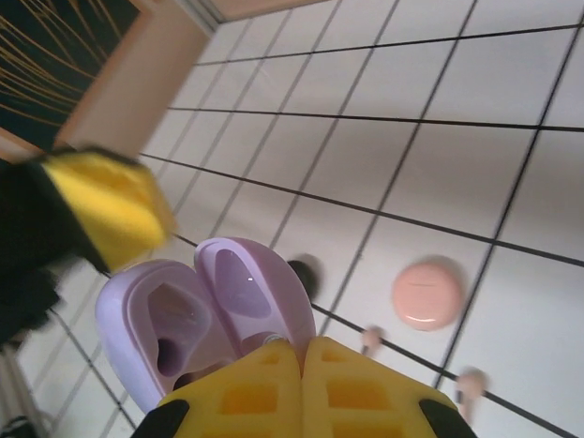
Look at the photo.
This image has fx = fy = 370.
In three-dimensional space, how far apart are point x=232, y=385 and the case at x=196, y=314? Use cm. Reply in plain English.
A string stretched from point x=232, y=385 to the case at x=196, y=314 would measure 2.6 centimeters.
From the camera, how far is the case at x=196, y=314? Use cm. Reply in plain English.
From where the picture was taken, the case at x=196, y=314 is about 9.1 centimeters away.
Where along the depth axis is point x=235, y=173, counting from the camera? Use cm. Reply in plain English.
Relative to the camera, point x=235, y=173 sits at a depth of 48.4 centimeters.
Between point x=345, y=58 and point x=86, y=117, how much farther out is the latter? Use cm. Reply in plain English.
The additional distance from the camera to point x=86, y=117, beyond point x=345, y=58, is 20.3 centimeters.
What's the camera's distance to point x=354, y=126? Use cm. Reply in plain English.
The distance between the camera and point x=354, y=126 comes out to 39.9 centimeters.
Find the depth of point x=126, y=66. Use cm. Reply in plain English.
Judging by eye, point x=126, y=66 is 68.9 centimeters from the camera.
